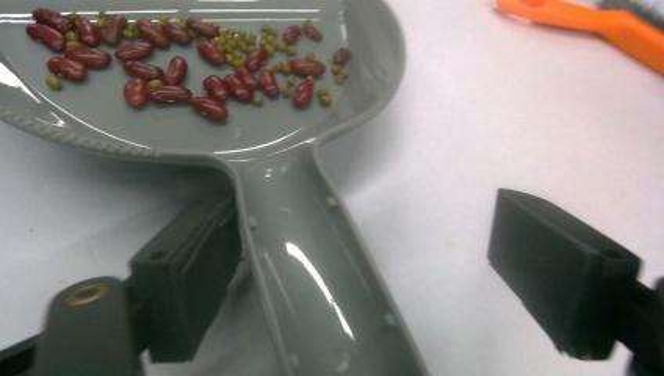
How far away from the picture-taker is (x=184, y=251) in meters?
0.064

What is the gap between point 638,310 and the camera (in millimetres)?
60

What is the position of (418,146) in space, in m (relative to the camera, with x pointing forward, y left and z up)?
(0.167, -0.042, 0.020)

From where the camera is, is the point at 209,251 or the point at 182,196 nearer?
the point at 209,251

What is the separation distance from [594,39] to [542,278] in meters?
0.303

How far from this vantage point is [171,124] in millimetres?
137

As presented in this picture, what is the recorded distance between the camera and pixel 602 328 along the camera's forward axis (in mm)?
64

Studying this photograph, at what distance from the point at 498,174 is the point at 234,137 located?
0.419 feet

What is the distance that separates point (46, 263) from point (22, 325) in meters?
0.017

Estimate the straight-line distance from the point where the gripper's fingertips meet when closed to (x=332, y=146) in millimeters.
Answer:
48

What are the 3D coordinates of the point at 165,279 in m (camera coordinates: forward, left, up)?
(0.060, 0.030, -0.016)

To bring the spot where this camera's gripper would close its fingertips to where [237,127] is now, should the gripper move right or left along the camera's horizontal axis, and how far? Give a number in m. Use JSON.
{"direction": "left", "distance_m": 0.050}

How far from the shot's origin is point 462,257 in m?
0.139

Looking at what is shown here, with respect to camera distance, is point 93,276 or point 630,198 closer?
point 93,276

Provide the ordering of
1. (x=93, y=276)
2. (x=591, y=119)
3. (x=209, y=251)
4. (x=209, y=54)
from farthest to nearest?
(x=591, y=119) → (x=209, y=54) → (x=93, y=276) → (x=209, y=251)

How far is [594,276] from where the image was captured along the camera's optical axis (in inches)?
2.43

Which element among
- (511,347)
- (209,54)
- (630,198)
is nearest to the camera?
(511,347)

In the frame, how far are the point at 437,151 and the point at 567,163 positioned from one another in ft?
0.263

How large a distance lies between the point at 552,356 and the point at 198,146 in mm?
157

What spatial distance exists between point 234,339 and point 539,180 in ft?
0.530

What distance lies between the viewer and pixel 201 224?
73 mm

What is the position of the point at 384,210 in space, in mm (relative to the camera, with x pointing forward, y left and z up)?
(142, -22, -9)

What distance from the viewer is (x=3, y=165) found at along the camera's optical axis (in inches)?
4.45

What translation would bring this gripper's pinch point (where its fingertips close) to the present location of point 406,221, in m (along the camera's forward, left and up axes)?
(0.028, -0.021, -0.006)

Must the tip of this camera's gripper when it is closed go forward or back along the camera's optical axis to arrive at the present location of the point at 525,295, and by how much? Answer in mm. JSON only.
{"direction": "back", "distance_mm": 35}

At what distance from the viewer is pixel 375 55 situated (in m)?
0.184

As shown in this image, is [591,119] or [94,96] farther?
[591,119]
